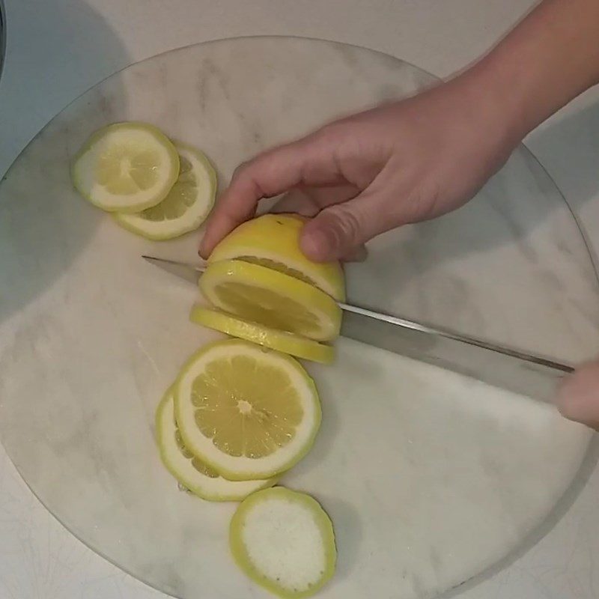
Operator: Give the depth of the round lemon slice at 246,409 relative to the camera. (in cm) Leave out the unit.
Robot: 55.5
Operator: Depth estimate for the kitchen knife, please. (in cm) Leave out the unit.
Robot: 56.4
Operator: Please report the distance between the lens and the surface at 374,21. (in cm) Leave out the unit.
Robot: 63.8
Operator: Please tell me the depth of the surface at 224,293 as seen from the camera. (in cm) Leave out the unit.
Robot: 55.3
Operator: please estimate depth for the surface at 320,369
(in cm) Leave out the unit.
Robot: 57.9
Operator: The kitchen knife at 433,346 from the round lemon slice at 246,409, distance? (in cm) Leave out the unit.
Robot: 9.1
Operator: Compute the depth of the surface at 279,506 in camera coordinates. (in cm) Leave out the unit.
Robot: 54.8
